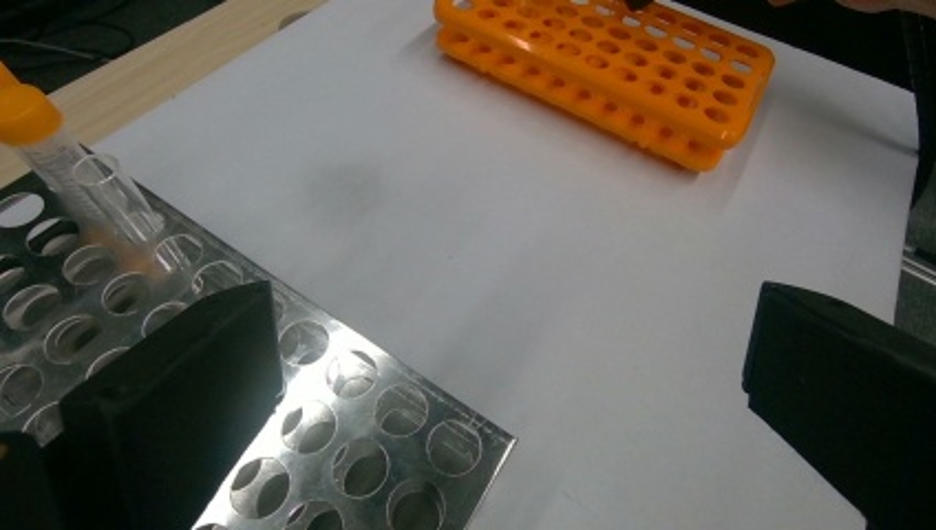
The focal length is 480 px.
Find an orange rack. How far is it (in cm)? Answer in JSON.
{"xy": [661, 78], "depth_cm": 33.6}
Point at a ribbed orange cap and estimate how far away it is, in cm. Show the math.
Location: (29, 115)
Edges: (32, 87), (32, 142)
Size in pixels = 142 - 87 = 55 px
Physical size ≈ 1.9 cm
Depth = focal length · physical size / size in pixels = 480 · 1.9 / 55 = 16.6 cm
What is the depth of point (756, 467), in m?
0.249
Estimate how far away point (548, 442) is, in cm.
24.6
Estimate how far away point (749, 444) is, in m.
0.255
